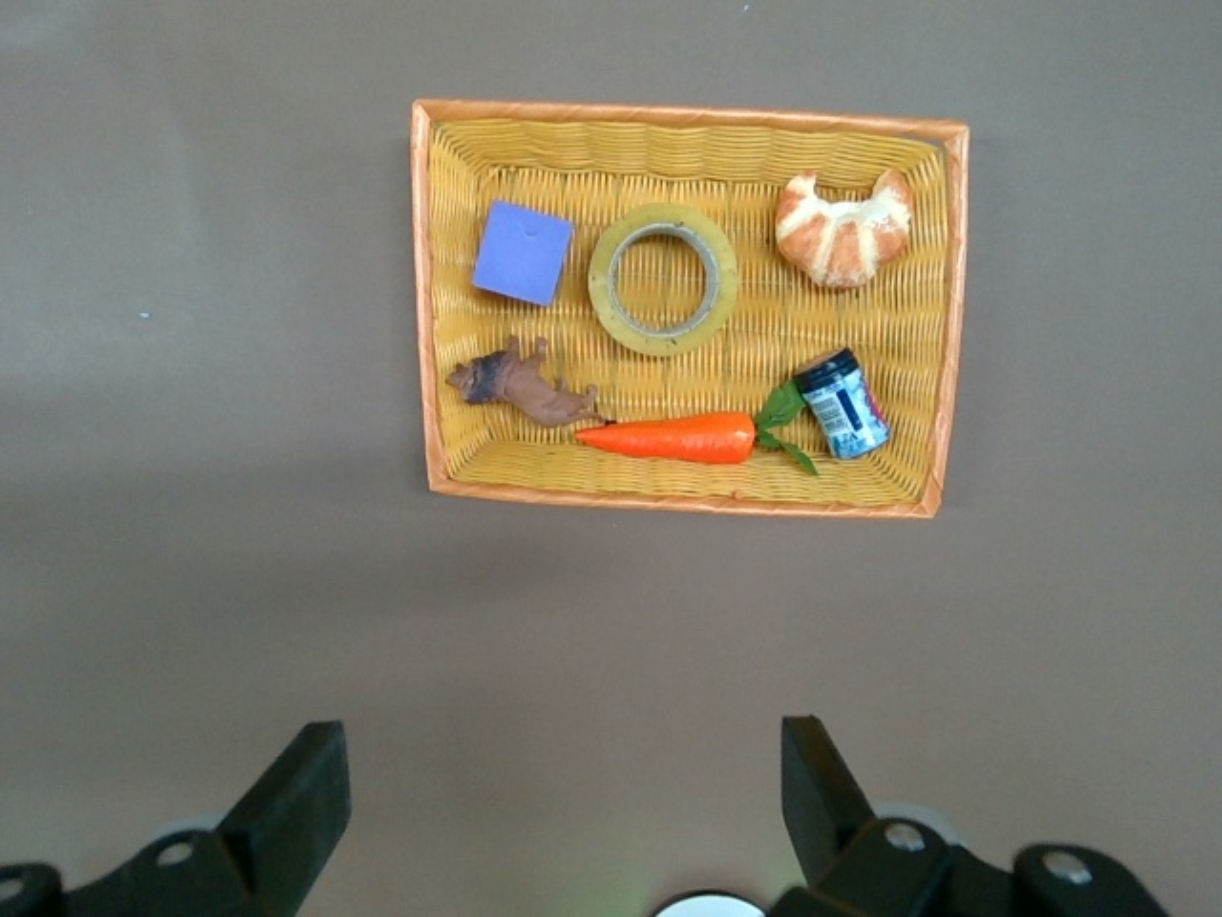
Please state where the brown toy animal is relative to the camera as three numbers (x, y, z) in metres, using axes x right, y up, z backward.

(-0.087, 0.063, -0.556)

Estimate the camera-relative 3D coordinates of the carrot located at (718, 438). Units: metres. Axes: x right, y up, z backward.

(0.082, 0.018, -0.585)

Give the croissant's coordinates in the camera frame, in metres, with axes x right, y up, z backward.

(0.167, 0.162, -0.539)

